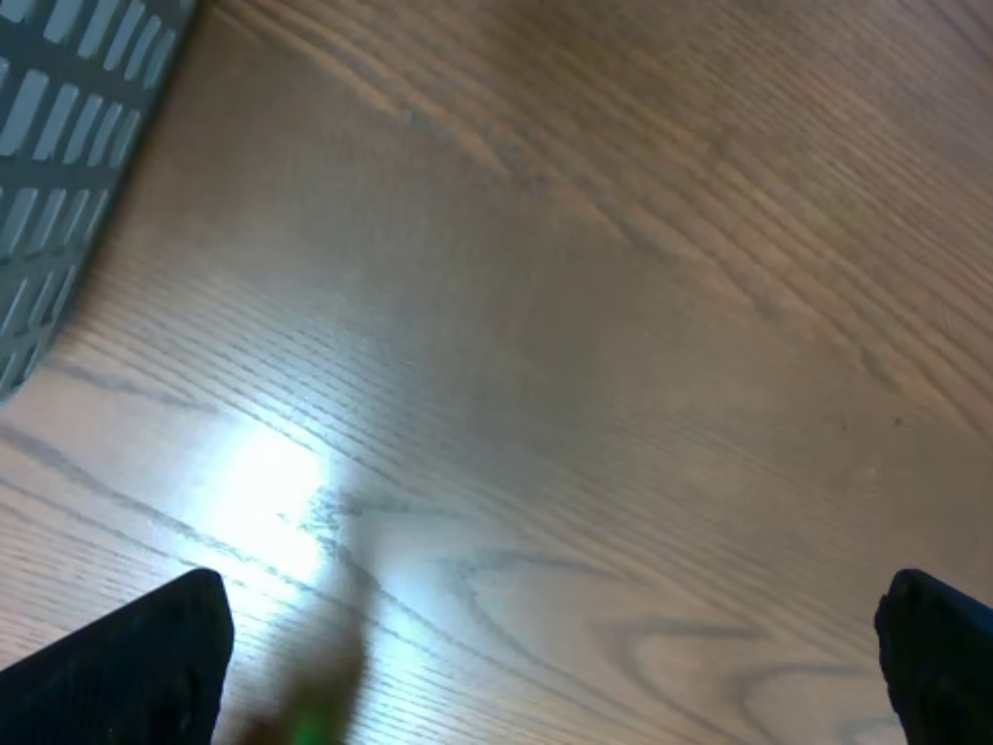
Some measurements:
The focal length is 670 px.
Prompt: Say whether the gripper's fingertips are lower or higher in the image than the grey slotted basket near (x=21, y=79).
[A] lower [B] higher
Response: A

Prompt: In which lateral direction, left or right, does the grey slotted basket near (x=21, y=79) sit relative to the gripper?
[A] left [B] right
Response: A

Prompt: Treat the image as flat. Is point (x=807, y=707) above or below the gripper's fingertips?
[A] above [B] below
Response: B

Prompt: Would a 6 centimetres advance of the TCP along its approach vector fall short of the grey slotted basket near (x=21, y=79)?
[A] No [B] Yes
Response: B

